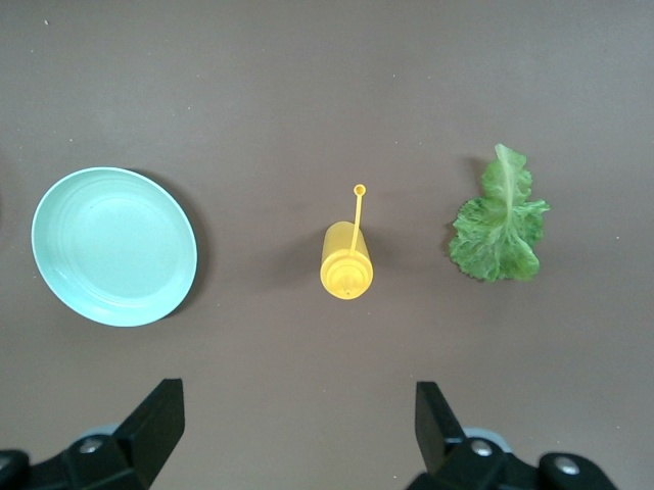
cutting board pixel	Cutting board not visible.
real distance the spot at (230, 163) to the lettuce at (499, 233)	13.0 inches.
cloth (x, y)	No cloth visible.
